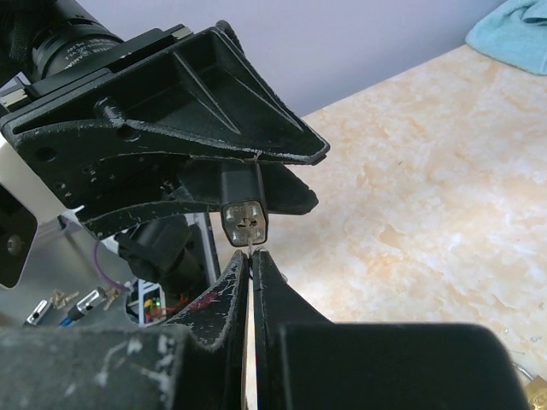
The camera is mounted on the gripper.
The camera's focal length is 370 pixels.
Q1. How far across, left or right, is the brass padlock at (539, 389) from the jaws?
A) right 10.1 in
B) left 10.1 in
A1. A

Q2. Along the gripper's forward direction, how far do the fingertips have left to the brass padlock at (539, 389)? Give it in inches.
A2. 0.3 in

